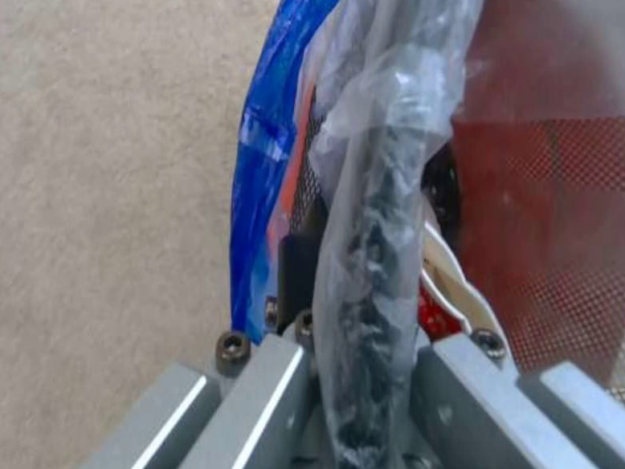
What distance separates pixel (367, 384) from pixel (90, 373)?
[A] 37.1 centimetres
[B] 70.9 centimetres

[A] 37.1 centimetres

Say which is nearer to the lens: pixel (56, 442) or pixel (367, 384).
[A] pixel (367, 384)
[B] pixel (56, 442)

[A] pixel (367, 384)

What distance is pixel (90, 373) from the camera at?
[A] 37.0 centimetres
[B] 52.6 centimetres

[A] 37.0 centimetres

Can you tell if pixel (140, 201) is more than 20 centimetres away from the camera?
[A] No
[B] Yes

[B] Yes

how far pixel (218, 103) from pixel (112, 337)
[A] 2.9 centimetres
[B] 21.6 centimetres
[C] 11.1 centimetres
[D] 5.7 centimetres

[B] 21.6 centimetres

